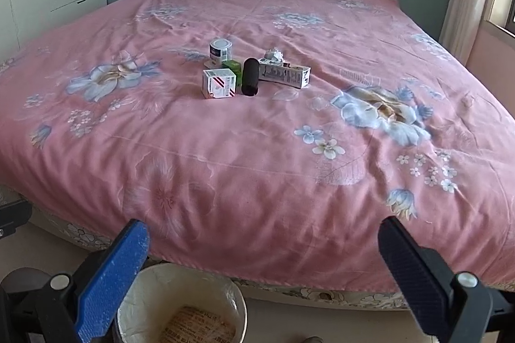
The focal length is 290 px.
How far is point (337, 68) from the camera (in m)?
0.69
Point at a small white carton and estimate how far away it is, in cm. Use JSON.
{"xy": [218, 84], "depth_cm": 52.4}
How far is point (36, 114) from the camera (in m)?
0.45
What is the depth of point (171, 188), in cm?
38.9
